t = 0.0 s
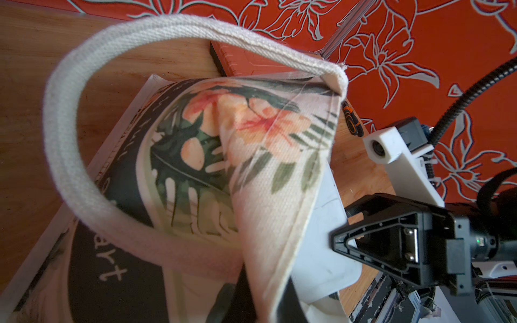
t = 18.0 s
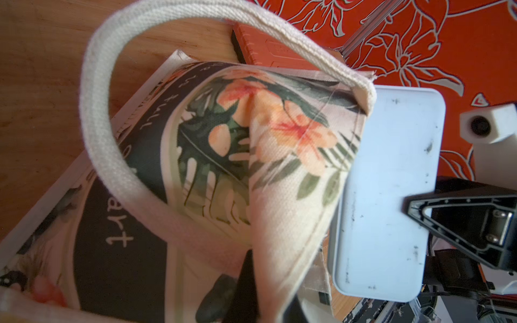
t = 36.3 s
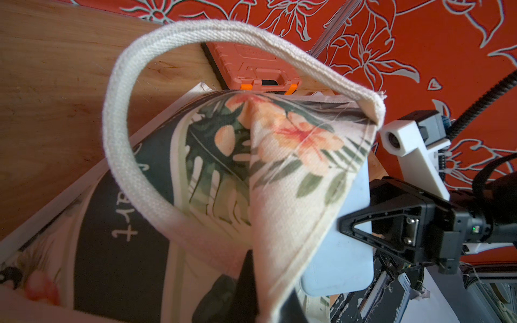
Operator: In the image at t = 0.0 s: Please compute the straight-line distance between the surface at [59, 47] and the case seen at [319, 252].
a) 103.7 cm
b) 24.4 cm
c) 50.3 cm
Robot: c)
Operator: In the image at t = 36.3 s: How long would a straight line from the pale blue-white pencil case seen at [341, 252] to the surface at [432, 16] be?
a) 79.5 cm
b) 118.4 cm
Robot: a)
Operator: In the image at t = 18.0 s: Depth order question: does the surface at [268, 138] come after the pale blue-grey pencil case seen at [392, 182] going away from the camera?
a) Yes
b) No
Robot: b)
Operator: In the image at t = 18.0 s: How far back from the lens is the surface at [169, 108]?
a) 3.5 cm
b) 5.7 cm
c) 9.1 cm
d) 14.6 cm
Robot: d)
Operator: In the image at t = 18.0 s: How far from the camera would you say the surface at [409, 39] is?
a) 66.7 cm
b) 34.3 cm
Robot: a)
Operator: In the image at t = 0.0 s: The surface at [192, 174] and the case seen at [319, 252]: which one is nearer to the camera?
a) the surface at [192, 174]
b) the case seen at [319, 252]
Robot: a)
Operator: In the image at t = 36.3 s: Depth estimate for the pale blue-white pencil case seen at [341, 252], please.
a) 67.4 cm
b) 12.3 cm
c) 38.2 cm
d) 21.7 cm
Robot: d)
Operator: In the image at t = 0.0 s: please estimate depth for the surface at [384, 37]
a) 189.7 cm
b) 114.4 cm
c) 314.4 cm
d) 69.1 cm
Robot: d)
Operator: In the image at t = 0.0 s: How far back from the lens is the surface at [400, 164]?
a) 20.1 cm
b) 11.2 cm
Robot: a)
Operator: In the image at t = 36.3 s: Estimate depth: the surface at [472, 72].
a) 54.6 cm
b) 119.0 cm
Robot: a)
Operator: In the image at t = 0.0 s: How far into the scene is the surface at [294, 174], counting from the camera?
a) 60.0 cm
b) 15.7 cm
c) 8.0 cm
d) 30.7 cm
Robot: c)
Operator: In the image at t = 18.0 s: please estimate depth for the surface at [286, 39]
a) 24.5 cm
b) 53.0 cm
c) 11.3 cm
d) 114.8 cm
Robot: c)
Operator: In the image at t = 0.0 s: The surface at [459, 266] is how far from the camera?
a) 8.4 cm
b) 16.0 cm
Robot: b)
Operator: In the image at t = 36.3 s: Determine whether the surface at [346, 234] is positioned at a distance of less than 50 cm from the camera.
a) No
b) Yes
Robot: b)
